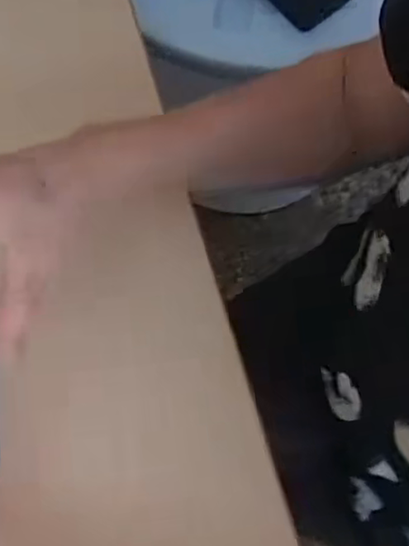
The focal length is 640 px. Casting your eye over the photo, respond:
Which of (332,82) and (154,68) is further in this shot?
(154,68)

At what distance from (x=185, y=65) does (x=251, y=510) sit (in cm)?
41.4

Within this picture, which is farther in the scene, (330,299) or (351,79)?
(330,299)

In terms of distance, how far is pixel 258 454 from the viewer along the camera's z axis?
1.562ft

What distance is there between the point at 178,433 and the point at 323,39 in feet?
1.306

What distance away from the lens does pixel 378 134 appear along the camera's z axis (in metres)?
0.452

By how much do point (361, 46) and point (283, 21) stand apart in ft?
0.586

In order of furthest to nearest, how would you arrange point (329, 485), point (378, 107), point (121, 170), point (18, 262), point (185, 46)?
point (185, 46), point (329, 485), point (378, 107), point (121, 170), point (18, 262)

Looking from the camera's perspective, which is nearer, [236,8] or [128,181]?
[128,181]

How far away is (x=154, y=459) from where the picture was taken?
0.463 meters

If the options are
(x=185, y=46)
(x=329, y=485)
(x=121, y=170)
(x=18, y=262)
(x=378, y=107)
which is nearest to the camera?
(x=18, y=262)

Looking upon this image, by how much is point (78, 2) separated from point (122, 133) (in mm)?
243

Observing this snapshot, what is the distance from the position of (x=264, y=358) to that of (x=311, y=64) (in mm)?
257

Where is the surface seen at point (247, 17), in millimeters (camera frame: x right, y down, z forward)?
(41, -246, 626)

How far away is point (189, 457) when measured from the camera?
18.44 inches

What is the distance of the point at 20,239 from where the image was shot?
1.095ft

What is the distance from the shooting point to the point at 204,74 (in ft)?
2.088

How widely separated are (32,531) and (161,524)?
91mm

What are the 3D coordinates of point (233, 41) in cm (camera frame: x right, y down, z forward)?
(2.7, -22.1, 62.0)

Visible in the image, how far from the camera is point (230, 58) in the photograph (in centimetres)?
62.1

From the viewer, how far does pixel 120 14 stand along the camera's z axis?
1.939 feet

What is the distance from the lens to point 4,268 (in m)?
0.333

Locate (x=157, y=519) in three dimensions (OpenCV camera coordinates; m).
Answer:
(-0.034, 0.179, 0.455)
